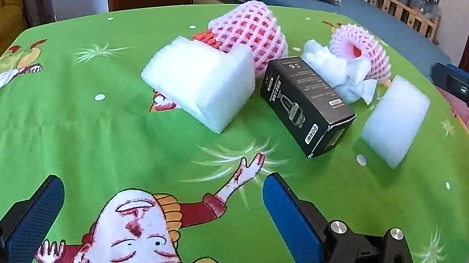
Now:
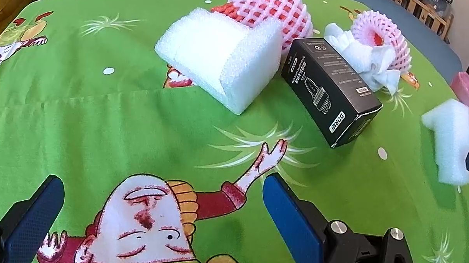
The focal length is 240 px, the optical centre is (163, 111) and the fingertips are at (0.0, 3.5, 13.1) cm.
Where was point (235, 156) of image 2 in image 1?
[216, 170]
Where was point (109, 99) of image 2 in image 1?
[101, 122]
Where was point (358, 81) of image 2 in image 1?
[331, 94]
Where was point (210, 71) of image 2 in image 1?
[189, 96]
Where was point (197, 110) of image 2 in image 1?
[180, 130]
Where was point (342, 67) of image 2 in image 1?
[316, 82]
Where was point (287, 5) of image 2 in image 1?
[262, 29]
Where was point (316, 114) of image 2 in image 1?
[292, 128]
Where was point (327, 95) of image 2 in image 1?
[301, 109]
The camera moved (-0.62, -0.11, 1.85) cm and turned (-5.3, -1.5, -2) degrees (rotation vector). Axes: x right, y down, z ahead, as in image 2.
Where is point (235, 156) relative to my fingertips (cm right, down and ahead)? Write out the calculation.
Match in image 1: (216, 170)
Lens distortion: too large to triangulate
Estimated depth ≈ 14.9 cm
Right of the camera ≈ 4.7 cm
Down from the camera ≈ 2.9 cm
Offset = (right, down, depth) - fingertips = (4.7, 2.9, 14.9) - (0.0, 3.5, 13.1) = (4.7, -0.6, 1.8) cm
Would closing now pinch that exact spot? no
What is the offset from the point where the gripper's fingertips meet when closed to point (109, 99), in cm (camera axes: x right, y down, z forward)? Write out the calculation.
Match in image 1: (101, 122)
Lens distortion: small
Without the rotation = (101, 122) rotated by (5.3, 1.5, 2) degrees = (108, 98)
Disparity in x = 108 - 109 = -1 px, too small to triangulate
Estimated depth ≈ 18.8 cm
Right of the camera = (x - centre x) * depth / focal length = (109 - 163) * 18.8 / 240 = -4.2 cm
Down from the camera = (y - centre y) * depth / focal length = (99 - 111) * 18.8 / 240 = -0.9 cm
Offset = (right, down, depth) - fingertips = (-4.2, -0.9, 18.8) - (0.0, 3.5, 13.1) = (-4.2, -4.4, 5.7) cm
Would closing now pinch that exact spot? no
